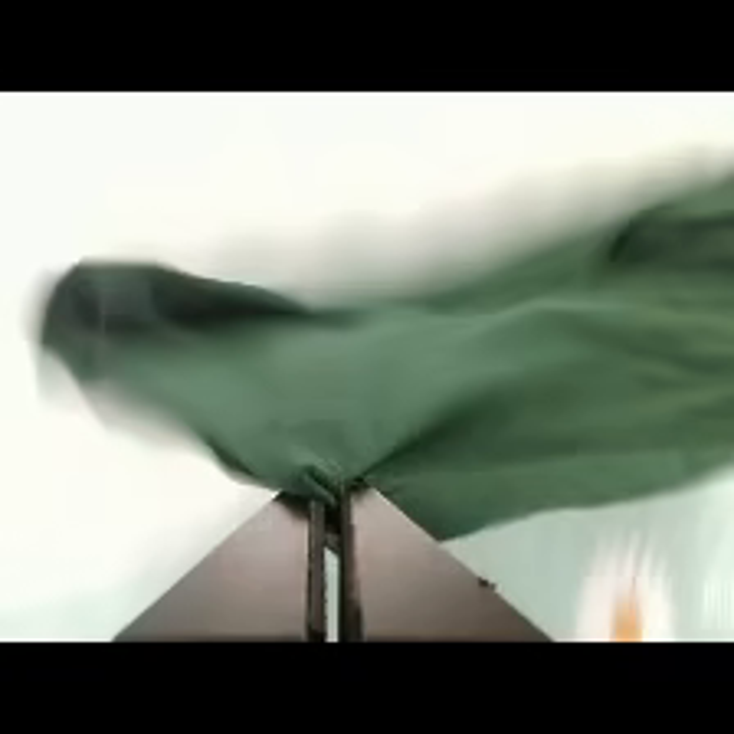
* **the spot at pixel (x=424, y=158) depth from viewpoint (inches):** 21.2
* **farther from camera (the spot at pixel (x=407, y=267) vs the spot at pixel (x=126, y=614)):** spot at pixel (x=407, y=267)
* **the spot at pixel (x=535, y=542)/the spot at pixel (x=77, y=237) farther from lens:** spot at pixel (x=535, y=542)
